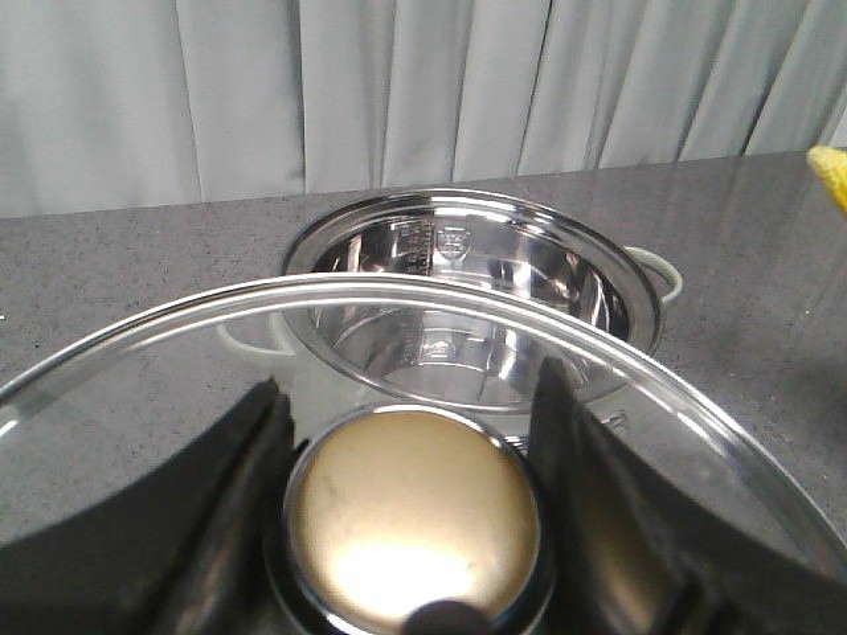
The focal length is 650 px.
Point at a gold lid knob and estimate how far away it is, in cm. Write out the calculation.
Pixel: (413, 508)
Edge pixels: (289, 534), (534, 499)
Size in the image = sqrt((534 - 289)**2 + (534 - 499)**2) = 247 px
Actual size ~ 3.6 cm
Depth = focal length * actual size / size in the image = 650 * 3.6 / 247 = 9.5 cm
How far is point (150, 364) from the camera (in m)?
0.508
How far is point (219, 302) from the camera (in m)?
0.197
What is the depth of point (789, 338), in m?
0.610
